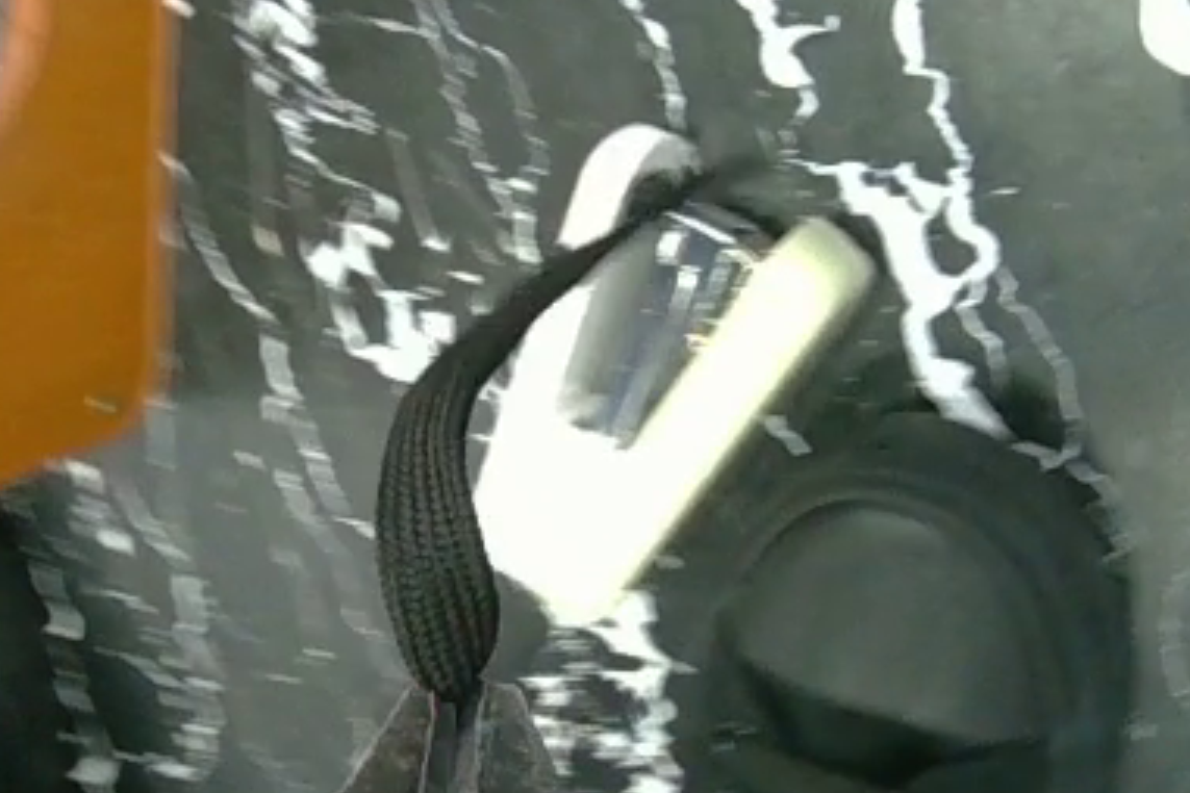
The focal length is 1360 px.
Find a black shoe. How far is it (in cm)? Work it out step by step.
Pixel: (910, 694)
Opposite edges: (696, 636), (1127, 705)
Apparent size = sqrt((1127 - 696)**2 + (705 - 636)**2) = 436 px
Actual size ~ 8.5 cm
Distance = focal length * actual size / apparent size = 1360 * 8.5 / 436 = 26.5 cm
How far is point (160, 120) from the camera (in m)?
0.345
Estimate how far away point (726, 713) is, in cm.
27.3
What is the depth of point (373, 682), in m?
0.385
